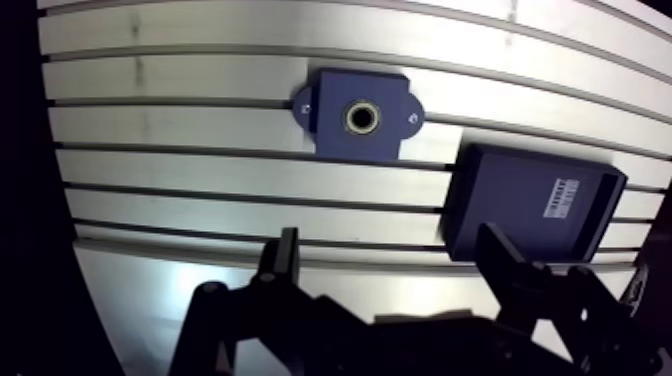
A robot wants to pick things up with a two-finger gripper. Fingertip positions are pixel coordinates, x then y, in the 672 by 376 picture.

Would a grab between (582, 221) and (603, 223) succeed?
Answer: Yes

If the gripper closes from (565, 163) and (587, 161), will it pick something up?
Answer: No

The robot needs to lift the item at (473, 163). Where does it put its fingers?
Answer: [[554, 169], [561, 148]]

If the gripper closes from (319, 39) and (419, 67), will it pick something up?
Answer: No

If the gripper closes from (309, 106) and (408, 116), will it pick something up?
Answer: Yes

